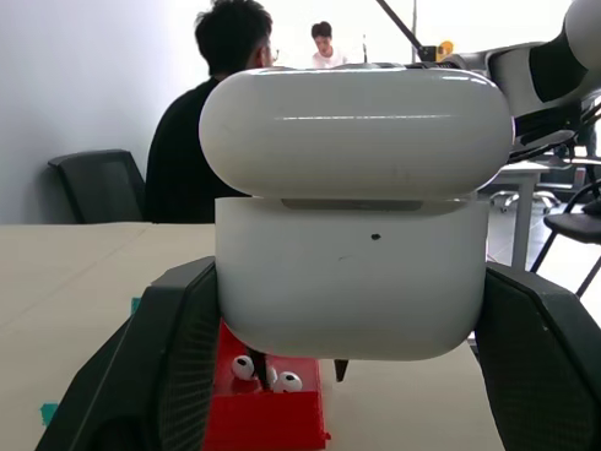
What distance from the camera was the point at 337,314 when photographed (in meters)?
0.09

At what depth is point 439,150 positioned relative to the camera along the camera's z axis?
3.00 inches

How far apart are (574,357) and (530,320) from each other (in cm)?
1.1

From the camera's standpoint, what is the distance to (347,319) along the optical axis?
0.09 m

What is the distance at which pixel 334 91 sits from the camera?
0.08 metres

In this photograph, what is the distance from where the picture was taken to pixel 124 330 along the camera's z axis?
7.1 cm

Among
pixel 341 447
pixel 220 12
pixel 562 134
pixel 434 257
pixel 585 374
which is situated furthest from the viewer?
pixel 220 12

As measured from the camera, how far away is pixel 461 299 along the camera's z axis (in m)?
0.08

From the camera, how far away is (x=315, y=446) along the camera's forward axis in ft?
0.85

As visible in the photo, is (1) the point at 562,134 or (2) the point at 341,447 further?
(1) the point at 562,134

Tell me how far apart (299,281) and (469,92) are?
4.2cm

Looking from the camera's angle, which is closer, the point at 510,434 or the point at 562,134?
the point at 510,434

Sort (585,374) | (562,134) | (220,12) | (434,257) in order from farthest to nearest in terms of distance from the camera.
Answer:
(220,12) > (562,134) > (434,257) > (585,374)

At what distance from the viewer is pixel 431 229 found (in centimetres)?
8.3

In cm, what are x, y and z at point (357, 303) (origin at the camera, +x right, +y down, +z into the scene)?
(1.0, 1.4, 8.4)

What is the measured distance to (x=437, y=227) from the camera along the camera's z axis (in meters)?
0.08

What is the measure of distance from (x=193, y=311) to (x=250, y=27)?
1011 millimetres

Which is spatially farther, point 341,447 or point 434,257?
point 341,447

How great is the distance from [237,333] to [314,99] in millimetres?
45

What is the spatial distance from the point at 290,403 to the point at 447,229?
0.637 ft

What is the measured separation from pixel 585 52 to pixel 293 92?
323mm

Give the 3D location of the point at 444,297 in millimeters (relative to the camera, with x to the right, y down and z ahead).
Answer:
(25, 13, 83)

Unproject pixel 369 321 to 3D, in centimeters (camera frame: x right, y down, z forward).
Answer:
(1.2, 1.7, 8.5)
